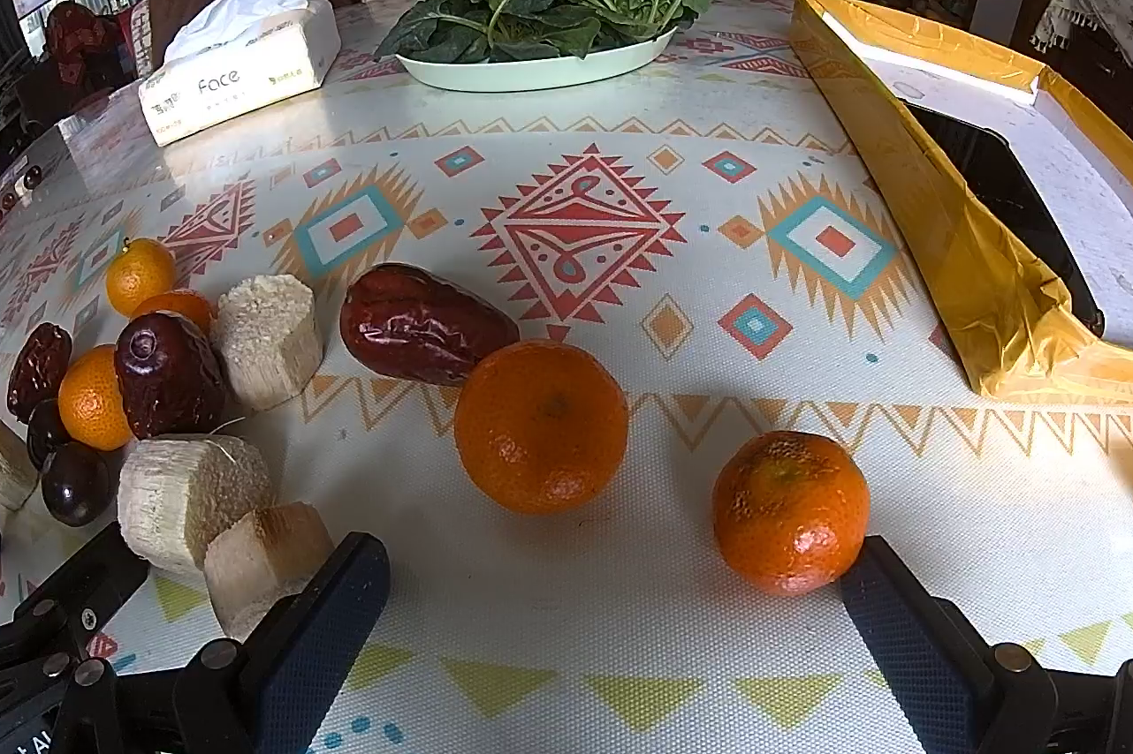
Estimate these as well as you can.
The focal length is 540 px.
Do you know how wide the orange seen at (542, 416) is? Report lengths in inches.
approximately 1.4 in
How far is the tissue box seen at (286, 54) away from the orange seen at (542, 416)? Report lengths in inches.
approximately 13.0 in
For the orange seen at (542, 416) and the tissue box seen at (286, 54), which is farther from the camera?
the tissue box
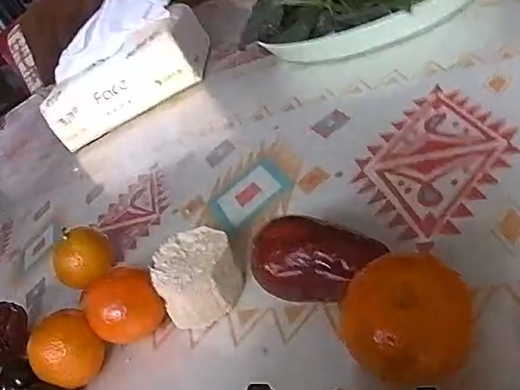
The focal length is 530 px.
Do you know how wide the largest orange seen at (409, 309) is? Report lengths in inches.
approximately 1.4 in
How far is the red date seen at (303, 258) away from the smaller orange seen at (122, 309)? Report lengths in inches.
approximately 3.3 in
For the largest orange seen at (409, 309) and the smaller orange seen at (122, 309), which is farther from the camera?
the smaller orange
